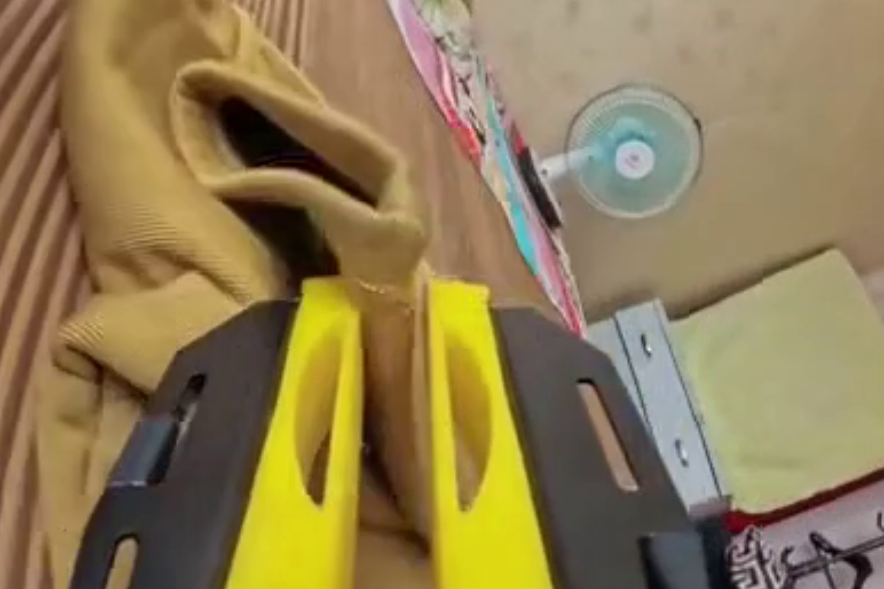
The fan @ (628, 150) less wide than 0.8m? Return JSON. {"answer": true}
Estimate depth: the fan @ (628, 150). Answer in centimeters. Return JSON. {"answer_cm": 237}
